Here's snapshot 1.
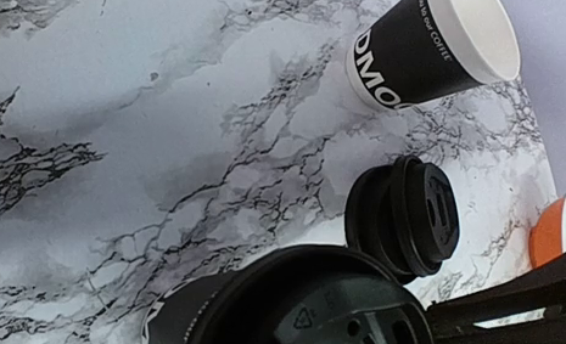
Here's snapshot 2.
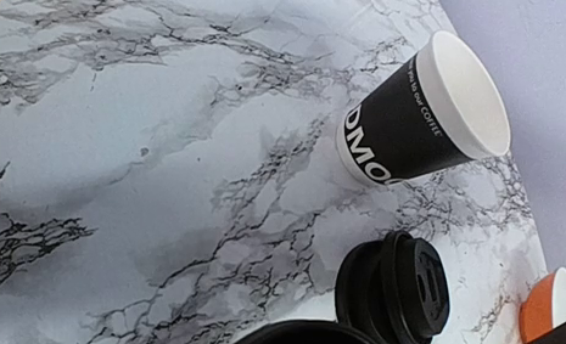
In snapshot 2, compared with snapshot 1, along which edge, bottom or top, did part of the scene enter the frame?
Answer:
Top.
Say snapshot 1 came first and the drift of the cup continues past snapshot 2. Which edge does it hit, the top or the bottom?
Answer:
The bottom.
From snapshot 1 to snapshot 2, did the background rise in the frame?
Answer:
No.
